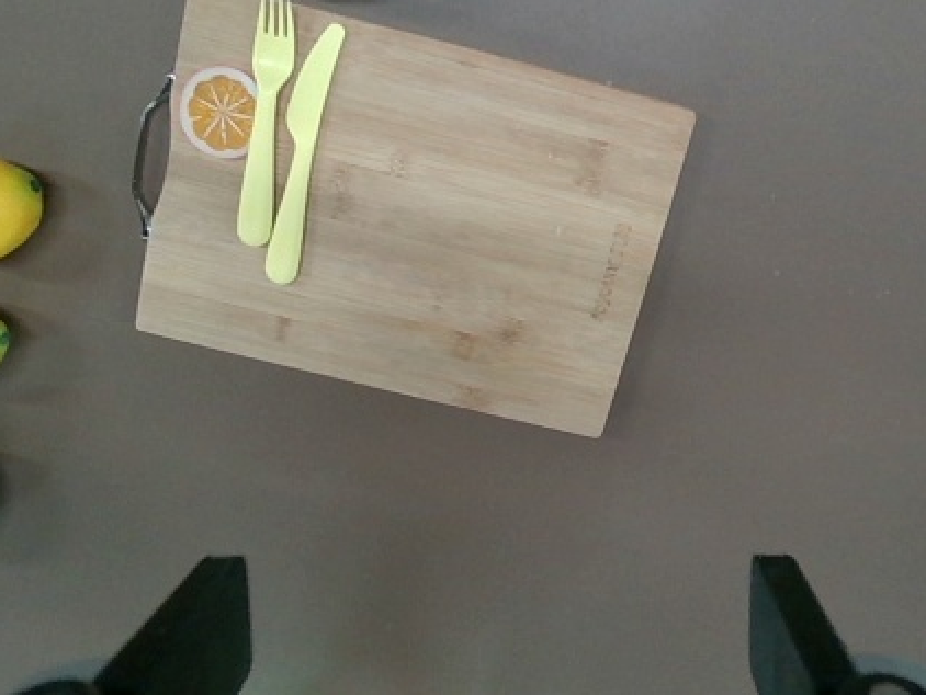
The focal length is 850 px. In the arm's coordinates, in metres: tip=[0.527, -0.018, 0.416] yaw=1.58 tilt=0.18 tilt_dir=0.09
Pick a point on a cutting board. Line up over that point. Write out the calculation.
Cutting board: pixel (492, 189)
Spot straight below the gripper: (529, 182)
Offset right in the picture ≈ -0.024 m
Offset up in the picture ≈ -0.005 m
Picture right, in the arm's axes = (cos(yaw), sin(yaw)) = (cos(1.58), sin(1.58)) = (-0.009, 1.000)
Picture up, in the arm's axes = (-sin(yaw), cos(yaw)) = (-1.000, -0.009)
Move = offset right · picture right + offset up · picture up = -0.024 · (-0.009, 1.000) + (-0.005) · (-1.000, -0.009) = (0.005, -0.024) m
Goal = tip + move = (0.527, -0.018) + (0.005, -0.024) = (0.532, -0.042) m
Length of the move = √(0.005² + (-0.024)²) = 0.025 m
Lined up before moving (within 0.02 m)? 0.025 ≥ 0.02, so no
